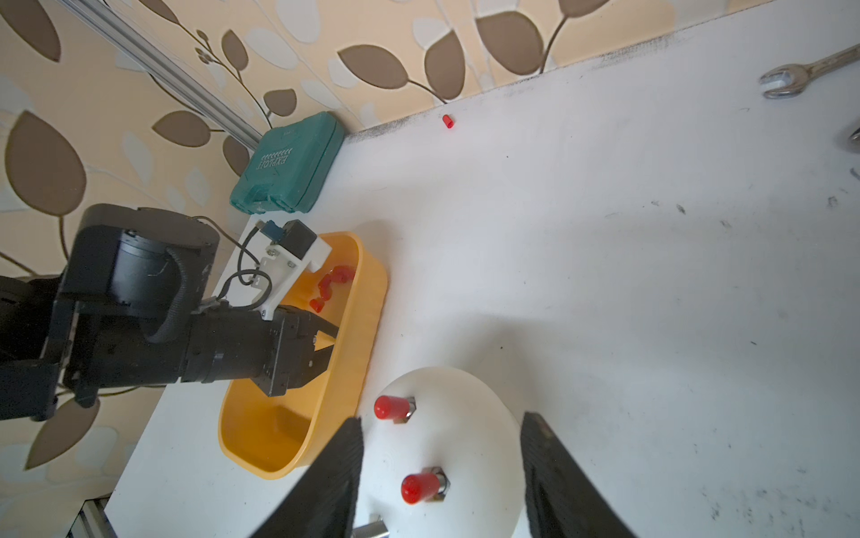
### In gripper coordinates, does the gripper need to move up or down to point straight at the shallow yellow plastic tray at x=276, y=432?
down

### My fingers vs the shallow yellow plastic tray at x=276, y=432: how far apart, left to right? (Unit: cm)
20 to the left

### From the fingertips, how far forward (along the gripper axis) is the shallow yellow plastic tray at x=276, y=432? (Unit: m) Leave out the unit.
0.18

